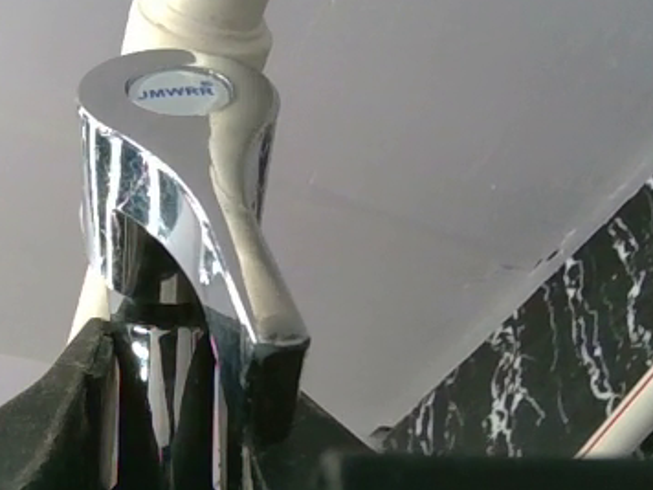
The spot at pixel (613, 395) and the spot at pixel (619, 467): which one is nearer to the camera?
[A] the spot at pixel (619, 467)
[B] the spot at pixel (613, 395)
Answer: [A] the spot at pixel (619, 467)
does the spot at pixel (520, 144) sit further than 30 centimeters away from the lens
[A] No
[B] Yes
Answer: [B] Yes
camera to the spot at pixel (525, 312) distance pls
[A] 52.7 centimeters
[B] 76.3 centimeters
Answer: [B] 76.3 centimeters
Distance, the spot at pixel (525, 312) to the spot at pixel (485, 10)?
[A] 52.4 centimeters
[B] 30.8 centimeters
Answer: [B] 30.8 centimeters
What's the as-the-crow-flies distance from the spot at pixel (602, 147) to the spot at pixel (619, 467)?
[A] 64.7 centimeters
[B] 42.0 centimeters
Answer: [A] 64.7 centimeters
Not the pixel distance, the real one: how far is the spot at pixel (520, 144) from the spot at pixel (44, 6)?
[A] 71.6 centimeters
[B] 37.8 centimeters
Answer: [B] 37.8 centimeters
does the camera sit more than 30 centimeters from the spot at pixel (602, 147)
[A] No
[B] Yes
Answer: [B] Yes
